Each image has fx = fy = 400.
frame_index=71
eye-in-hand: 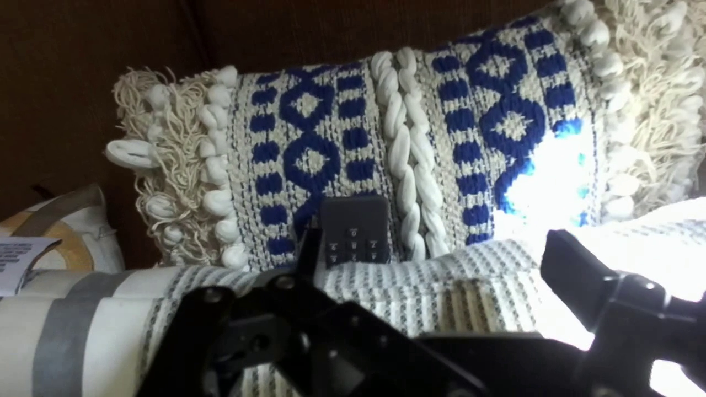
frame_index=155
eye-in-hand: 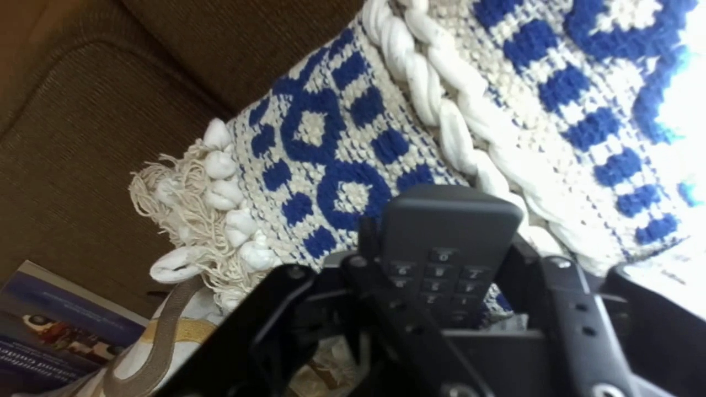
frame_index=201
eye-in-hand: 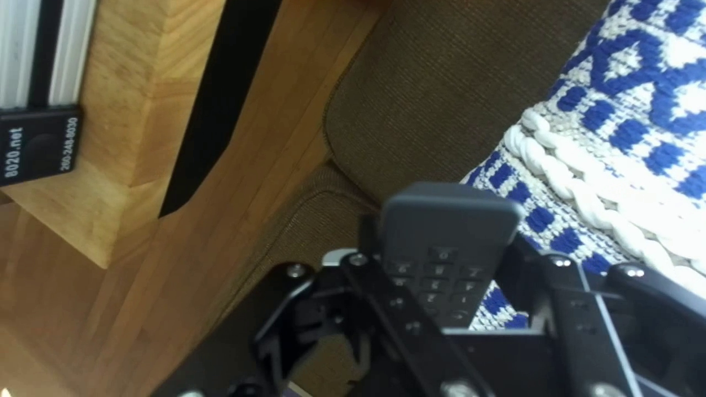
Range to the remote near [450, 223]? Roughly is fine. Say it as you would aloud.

One hundred thirty-four millimetres

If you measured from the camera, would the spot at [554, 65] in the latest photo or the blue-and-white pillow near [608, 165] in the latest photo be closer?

The blue-and-white pillow near [608, 165] in the latest photo

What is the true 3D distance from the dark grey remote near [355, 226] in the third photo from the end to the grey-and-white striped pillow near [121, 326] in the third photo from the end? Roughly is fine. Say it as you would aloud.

One hundred thirty-nine millimetres

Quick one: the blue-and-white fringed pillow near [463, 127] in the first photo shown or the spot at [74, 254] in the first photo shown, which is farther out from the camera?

The spot at [74, 254] in the first photo shown

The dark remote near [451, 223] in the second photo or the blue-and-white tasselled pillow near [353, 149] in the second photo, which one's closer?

The dark remote

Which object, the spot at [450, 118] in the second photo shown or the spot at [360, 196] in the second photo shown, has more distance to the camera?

The spot at [360, 196] in the second photo shown

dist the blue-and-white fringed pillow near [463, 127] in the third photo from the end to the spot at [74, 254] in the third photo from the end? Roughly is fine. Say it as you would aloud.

Three hundred sixty-one millimetres

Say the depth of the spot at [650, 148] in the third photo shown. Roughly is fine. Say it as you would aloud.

Two hundred thirty-four millimetres

